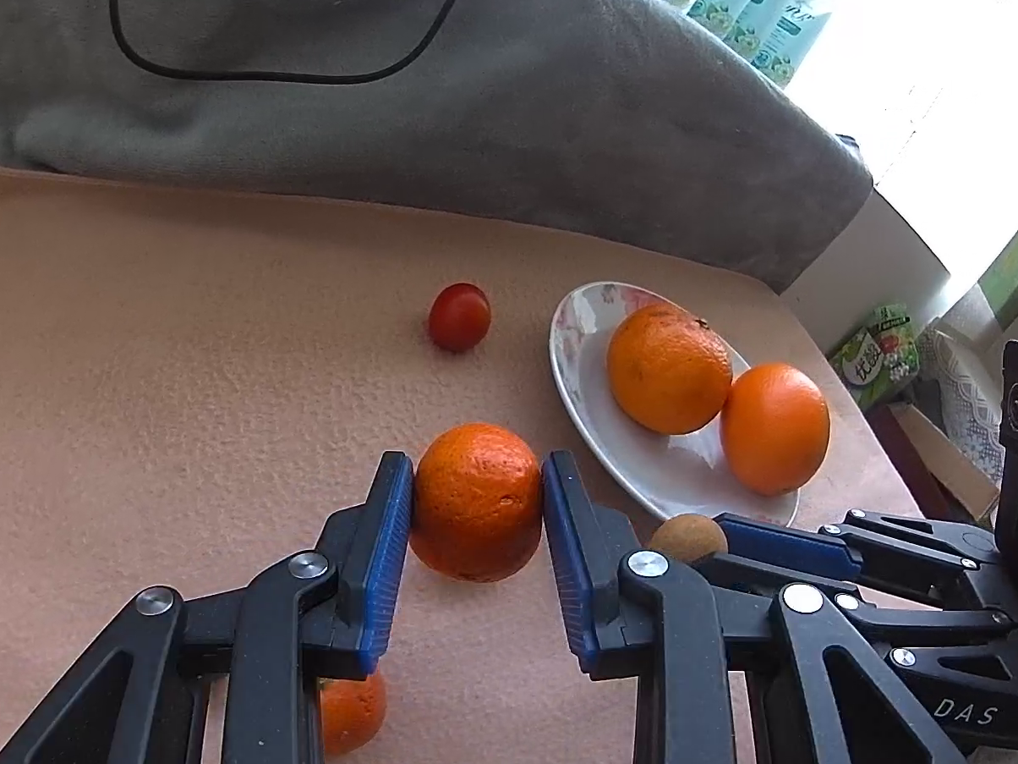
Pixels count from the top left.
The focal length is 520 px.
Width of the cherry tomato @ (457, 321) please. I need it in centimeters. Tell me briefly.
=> Around 2.9 centimetres across.
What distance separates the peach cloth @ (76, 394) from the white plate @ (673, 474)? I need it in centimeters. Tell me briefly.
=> Best guess: 27.9 centimetres.
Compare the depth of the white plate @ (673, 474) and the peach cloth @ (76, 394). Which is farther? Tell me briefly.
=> My answer is the white plate.
